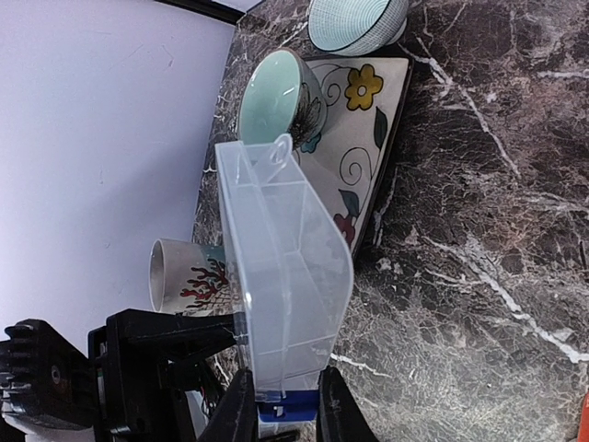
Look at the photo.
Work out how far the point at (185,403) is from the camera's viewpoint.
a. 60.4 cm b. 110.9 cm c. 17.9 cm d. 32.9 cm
c.
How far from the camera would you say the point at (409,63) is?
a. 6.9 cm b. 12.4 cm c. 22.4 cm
c.
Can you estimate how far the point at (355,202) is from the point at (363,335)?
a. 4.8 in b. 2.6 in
a.
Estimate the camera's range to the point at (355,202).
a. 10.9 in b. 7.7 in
a.
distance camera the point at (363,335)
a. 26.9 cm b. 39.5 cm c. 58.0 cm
a.
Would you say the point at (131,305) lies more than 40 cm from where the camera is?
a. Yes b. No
a.
